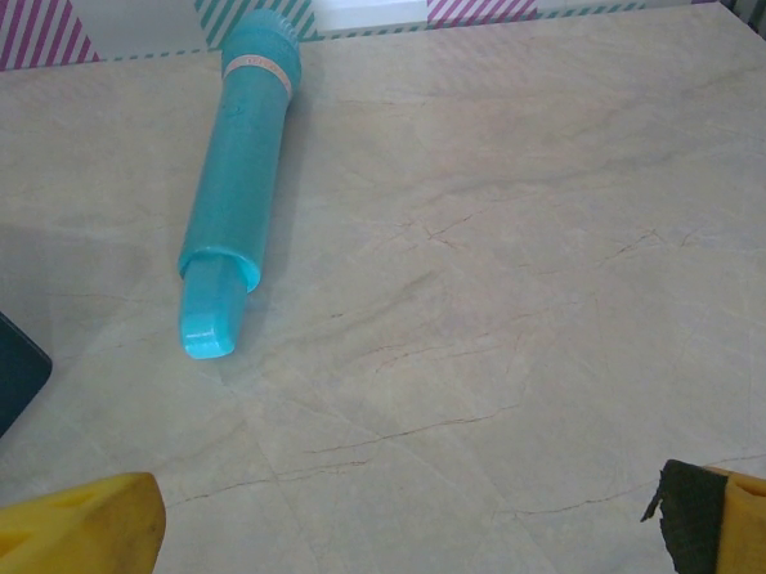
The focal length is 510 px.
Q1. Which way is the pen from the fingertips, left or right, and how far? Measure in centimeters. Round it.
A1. Left by 7 centimetres

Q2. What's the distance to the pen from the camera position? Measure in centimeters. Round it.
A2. 21 centimetres

